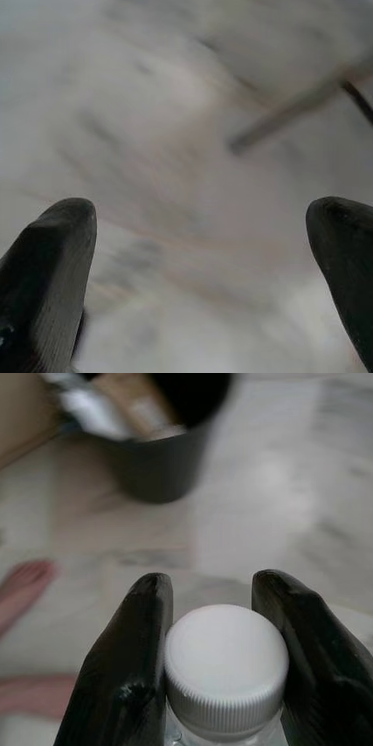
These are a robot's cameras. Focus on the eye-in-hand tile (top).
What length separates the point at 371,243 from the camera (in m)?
0.07

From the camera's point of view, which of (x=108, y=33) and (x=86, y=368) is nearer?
(x=86, y=368)

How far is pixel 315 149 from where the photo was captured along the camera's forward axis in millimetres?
878

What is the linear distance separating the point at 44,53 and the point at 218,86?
0.40 metres

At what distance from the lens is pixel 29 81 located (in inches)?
29.37

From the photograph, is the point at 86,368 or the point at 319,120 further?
the point at 319,120

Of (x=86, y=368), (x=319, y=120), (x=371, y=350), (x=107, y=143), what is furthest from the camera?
(x=319, y=120)

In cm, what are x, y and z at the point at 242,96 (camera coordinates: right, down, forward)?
(12.8, -21.0, 84.4)

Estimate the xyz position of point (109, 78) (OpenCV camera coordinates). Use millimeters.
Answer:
(-173, -242, 774)

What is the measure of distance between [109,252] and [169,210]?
15.0 centimetres

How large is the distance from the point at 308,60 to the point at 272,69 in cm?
9.4

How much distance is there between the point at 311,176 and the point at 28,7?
0.76 m

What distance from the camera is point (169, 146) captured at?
2.573ft

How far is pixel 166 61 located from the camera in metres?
0.81

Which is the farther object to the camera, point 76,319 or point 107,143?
point 107,143

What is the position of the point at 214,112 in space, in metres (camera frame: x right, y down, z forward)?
(0.062, -0.172, 0.832)

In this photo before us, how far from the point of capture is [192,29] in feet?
2.71

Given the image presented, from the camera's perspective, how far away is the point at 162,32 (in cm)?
81.0

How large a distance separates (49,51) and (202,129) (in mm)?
383

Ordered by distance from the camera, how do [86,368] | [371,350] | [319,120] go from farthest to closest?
1. [319,120]
2. [86,368]
3. [371,350]

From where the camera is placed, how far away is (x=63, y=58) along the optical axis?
0.76 m

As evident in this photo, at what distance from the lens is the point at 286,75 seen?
0.87 m

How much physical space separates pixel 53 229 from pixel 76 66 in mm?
777
